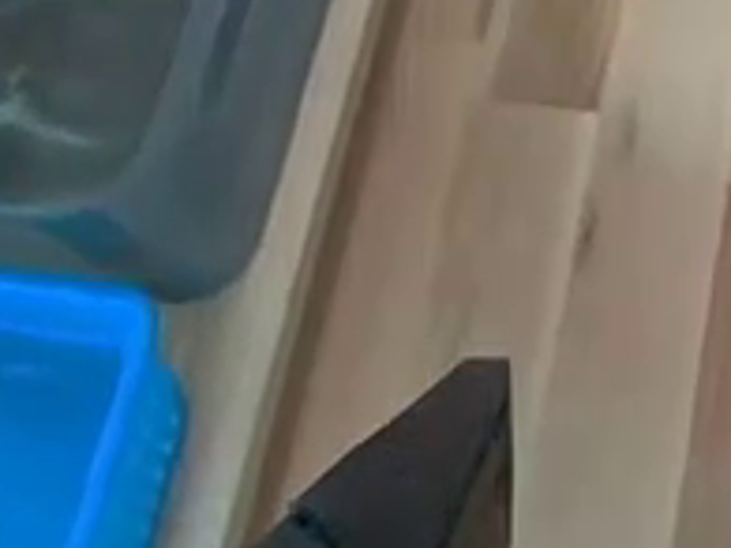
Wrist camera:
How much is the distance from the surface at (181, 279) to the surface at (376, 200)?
0.088 metres
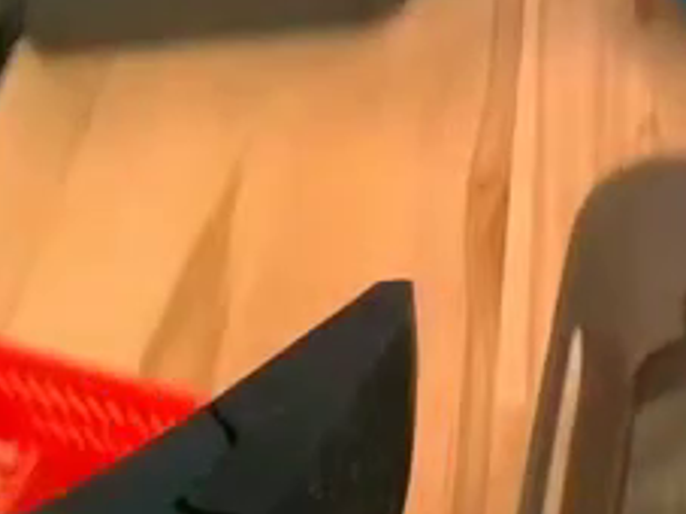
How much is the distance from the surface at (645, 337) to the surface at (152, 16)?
0.244 metres
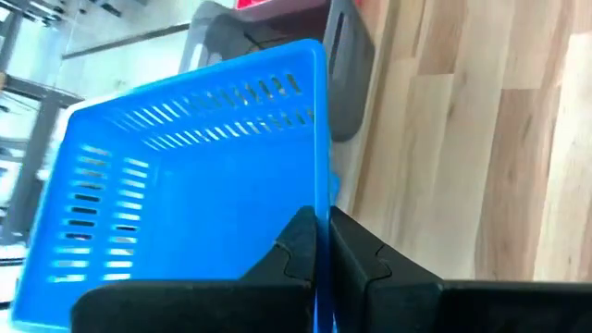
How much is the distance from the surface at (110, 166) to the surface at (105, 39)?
3.722 metres
